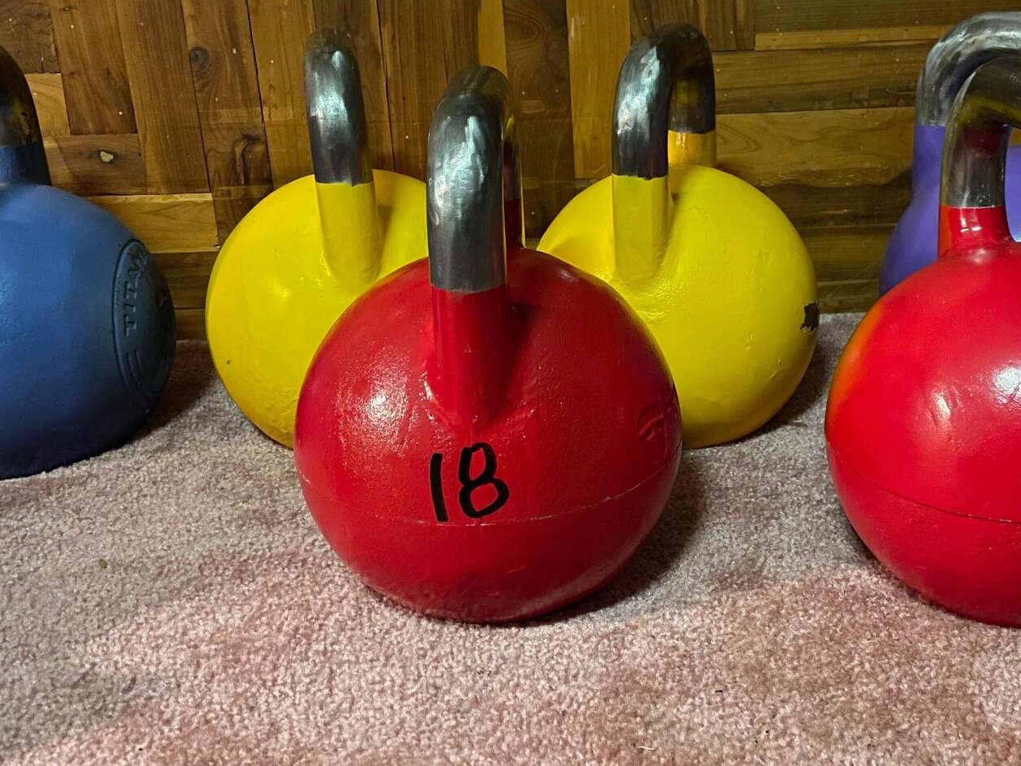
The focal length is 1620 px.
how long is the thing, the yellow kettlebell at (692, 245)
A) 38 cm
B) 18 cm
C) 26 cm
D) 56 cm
C) 26 cm
